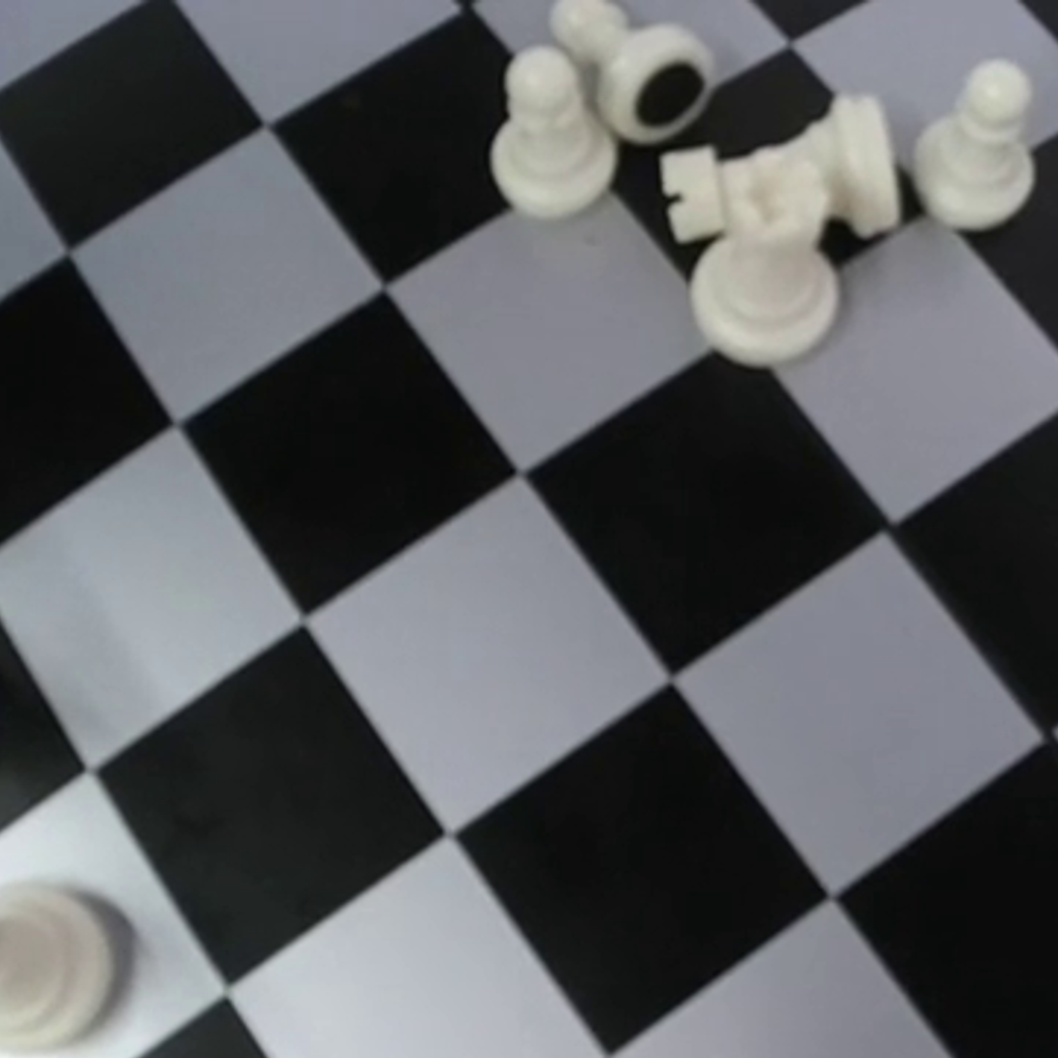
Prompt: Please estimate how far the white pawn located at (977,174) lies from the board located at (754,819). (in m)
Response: 0.085

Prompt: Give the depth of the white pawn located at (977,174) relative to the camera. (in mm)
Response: 181

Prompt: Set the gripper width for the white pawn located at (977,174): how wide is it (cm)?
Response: 1.4

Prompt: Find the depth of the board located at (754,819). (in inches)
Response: 6.8

